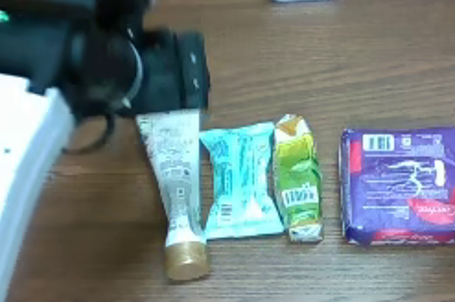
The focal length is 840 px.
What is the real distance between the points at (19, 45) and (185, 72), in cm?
20.9
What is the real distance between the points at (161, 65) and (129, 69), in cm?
4.5
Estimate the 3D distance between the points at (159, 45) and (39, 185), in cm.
20.0
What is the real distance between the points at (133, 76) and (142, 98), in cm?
3.7
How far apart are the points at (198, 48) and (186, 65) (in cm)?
1.7
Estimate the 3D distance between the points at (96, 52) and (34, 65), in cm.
4.8
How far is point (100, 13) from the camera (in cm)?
56.7
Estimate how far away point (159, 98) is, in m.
0.647
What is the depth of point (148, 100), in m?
0.649
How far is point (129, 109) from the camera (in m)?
0.652
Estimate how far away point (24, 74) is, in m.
0.463
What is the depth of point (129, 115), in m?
0.652
